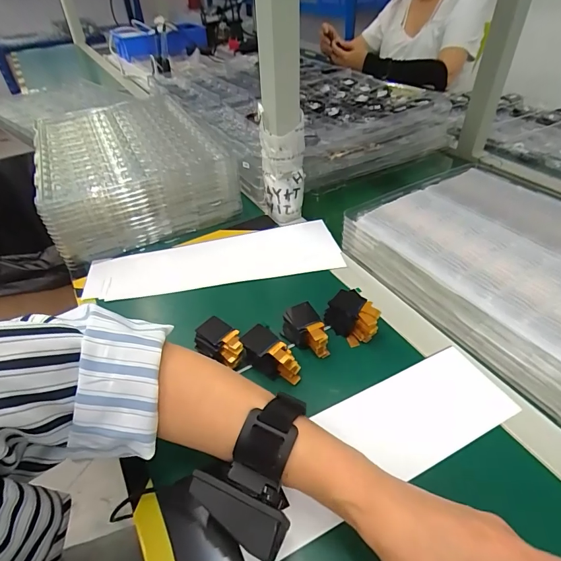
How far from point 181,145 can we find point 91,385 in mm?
470

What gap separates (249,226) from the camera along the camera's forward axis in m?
0.58

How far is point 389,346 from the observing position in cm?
39.9

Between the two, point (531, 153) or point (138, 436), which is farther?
point (531, 153)

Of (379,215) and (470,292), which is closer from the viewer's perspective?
(470,292)

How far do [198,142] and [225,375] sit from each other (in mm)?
466

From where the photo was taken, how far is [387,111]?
70.8 cm

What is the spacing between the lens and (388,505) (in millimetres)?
217

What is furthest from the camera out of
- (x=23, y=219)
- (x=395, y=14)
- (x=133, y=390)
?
(x=395, y=14)

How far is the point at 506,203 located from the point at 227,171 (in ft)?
1.27

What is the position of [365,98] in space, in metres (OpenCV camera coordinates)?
(0.181, -0.385, 0.787)

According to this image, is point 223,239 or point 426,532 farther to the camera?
point 223,239

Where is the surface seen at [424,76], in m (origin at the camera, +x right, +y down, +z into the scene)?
(0.431, -0.614, 1.117)

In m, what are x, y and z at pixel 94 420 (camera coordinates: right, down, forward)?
(-0.119, 0.090, 0.238)

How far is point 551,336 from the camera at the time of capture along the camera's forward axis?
33.4 cm

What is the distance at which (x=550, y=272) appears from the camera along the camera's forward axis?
1.279ft

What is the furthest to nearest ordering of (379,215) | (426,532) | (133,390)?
(379,215)
(133,390)
(426,532)

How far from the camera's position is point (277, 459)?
9.22 inches

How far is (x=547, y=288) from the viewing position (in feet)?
1.22

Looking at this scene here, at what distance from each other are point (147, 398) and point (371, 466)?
151mm

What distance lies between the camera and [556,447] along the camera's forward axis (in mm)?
317

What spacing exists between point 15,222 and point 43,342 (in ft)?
3.78

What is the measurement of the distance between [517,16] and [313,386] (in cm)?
65.6
